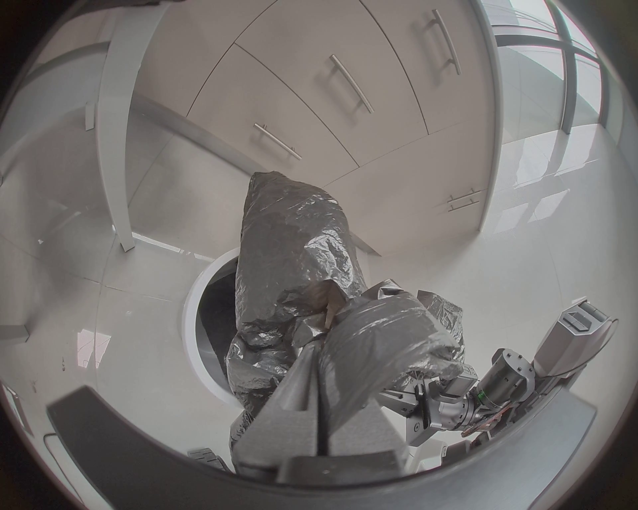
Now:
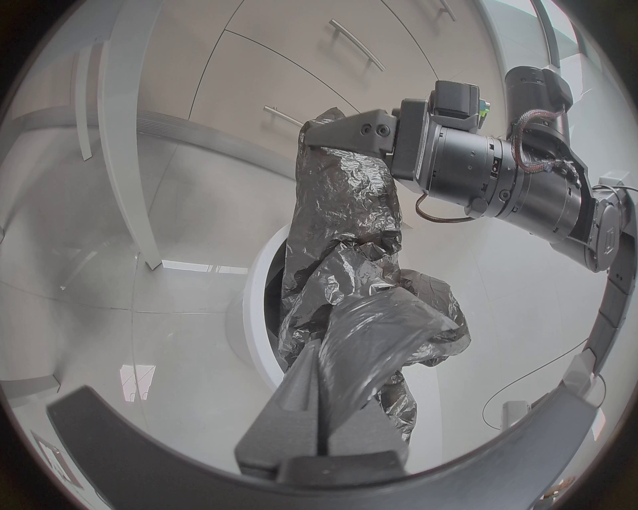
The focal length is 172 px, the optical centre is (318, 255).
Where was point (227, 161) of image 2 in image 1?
[214, 161]
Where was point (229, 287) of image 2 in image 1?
[189, 281]
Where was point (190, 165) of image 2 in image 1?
[179, 158]
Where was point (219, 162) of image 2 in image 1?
[207, 161]
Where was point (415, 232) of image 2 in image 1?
[382, 260]
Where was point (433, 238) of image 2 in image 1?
[398, 270]
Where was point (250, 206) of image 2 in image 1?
[224, 209]
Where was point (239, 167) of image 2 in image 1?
[224, 169]
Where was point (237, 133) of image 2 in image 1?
[227, 140]
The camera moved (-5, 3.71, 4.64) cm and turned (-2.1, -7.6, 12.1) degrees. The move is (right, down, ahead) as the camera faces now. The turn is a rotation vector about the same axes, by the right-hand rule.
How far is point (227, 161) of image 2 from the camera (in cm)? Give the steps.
Match in image 1: (214, 161)
Lens distortion: too large to triangulate
Depth ≈ 45.3 cm
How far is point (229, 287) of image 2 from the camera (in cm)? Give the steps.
Match in image 1: (189, 281)
Lens distortion: too large to triangulate
Depth ≈ 34.0 cm
